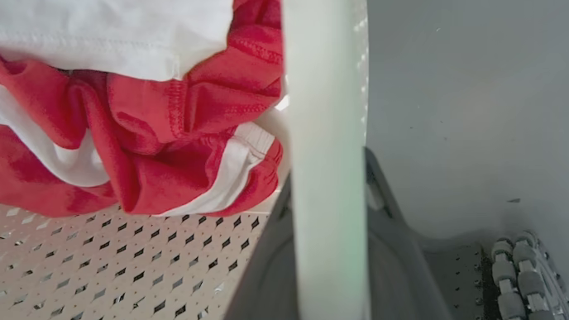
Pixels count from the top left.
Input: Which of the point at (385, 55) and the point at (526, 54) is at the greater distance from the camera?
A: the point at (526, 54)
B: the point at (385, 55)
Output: B
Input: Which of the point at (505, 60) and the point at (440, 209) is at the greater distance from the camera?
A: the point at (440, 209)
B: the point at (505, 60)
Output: A
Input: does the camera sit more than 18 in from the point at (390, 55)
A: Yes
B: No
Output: B
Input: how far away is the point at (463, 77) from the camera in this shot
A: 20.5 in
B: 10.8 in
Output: B
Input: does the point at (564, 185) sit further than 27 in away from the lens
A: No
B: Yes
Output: A
